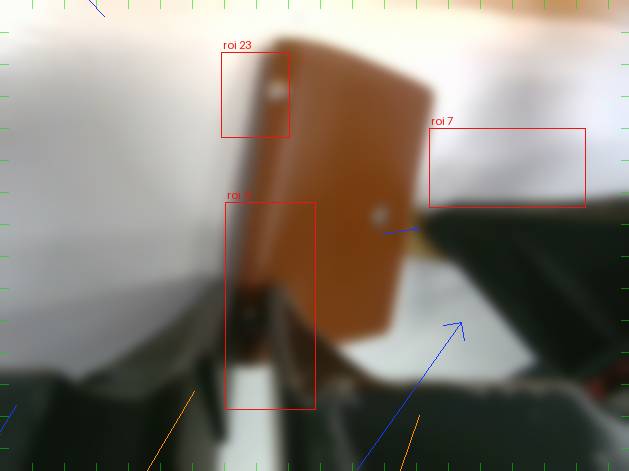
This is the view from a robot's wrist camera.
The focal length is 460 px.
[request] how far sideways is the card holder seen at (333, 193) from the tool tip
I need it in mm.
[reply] The side-to-side move that centers the gripper on the card holder seen at (333, 193) is 28 mm right.
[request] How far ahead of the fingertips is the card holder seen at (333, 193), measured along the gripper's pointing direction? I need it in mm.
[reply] Projected onto the approach axis, the distance from the fingertips to the card holder seen at (333, 193) comes to 30 mm.
